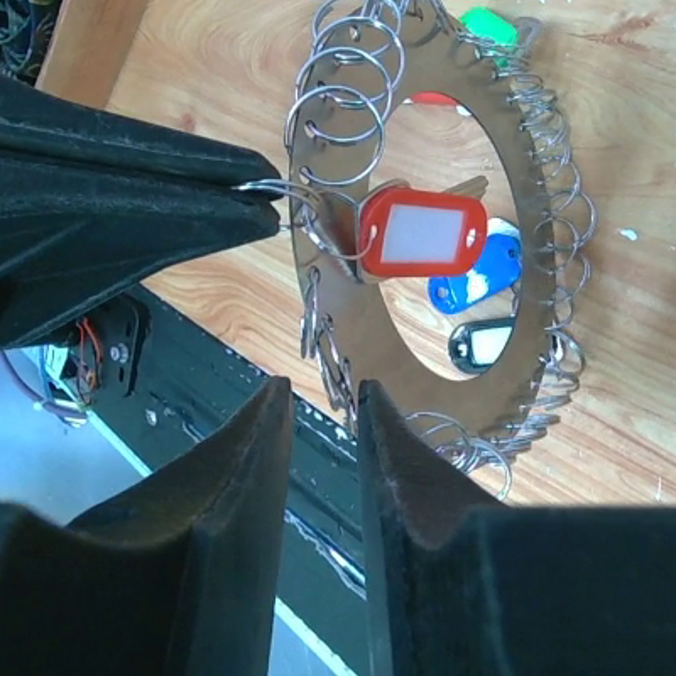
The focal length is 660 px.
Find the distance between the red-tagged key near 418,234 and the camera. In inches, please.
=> The z-distance from the camera to the red-tagged key near 418,234 is 6.2 in.
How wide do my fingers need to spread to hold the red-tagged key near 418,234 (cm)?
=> From the image, the width of the red-tagged key near 418,234 is estimated at 2.1 cm.
